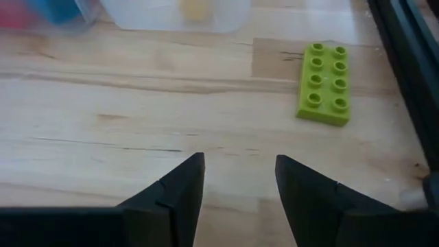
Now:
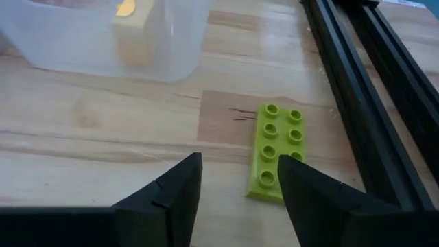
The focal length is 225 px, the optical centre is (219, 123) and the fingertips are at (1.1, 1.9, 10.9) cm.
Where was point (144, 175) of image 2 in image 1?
[213, 102]
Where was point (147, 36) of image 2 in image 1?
out of view
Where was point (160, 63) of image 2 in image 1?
[216, 17]
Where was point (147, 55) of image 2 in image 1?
[203, 12]
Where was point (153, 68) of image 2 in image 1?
[208, 22]
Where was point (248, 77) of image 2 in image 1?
[295, 25]
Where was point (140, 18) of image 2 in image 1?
out of view
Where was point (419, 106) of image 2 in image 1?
out of view
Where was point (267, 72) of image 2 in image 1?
[313, 19]
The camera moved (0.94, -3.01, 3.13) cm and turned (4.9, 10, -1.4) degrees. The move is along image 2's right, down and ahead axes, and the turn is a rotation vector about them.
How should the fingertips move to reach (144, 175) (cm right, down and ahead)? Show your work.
Same point in image 1: (213, 102)
Lens distortion: small
With the camera's turn undone = (213, 102) rotated by (-4.9, -10, 1.4) degrees = (173, 120)
Shift in y = 120 − 175 = -55 px
Pixels from centre = 120 − 123 = -3 px
Depth = (focal length × move down − pixels from centre × move ahead) ÷ shift = (225 × (-3.01) − (-3) × 3.13) ÷ (-55) = (-677.25 − (-9.39)) ÷ (-55) = -667.86 ÷ (-55) = 12.1 cm
Right of the camera = (x − centre x) × depth ÷ focal length = (144 − 219) × 12.1 ÷ 225 = -4.0 cm
Down from the camera = (y − centre y) × depth ÷ focal length = (175 − 123) × 12.1 ÷ 225 = 2.8 cm
Offset = (right, down, depth) − fingertips = (-4.0, 2.8, 12.1) − (1.1, 1.9, 10.9) = (-5.1, 0.9, 1.2) cm
Is that point where the fingertips would close? no
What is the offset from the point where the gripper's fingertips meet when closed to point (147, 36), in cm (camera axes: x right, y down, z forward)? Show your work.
Same point in image 1: out of view, so can't triangulate
Depth by eye ≈ 13.7 cm
Right of the camera = (x − centre x) × depth ÷ focal length = (147 − 219) × 13.7 ÷ 225 = -4.4 cm
Down from the camera = (y − centre y) × depth ÷ focal length = (36 − 123) × 13.7 ÷ 225 = -5.3 cm
Offset = (right, down, depth) − fingertips = (-4.4, -5.3, 13.7) − (1.1, 1.9, 10.9) = (-5.5, -7.2, 2.8) cm
Is that point where the fingertips would close? no
